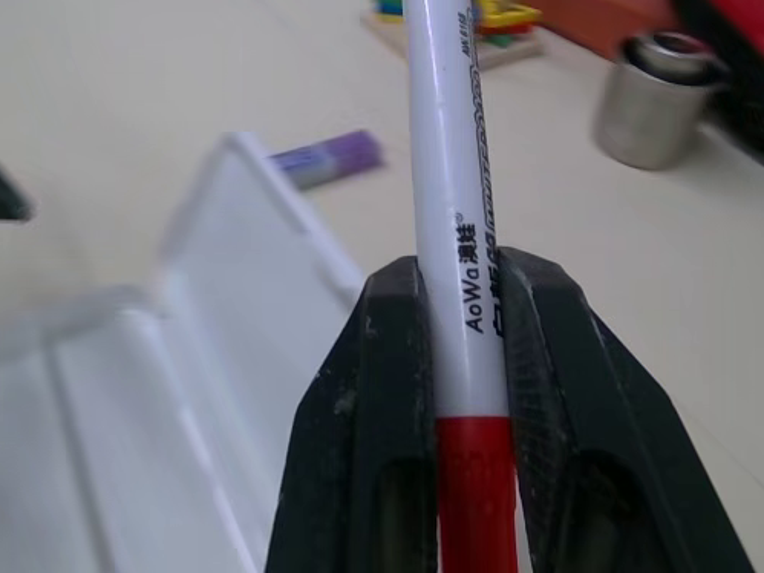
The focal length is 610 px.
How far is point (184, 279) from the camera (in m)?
0.27
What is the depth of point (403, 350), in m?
0.07
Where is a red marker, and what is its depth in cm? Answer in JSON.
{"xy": [450, 173], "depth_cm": 10.1}
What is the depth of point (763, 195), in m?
0.43
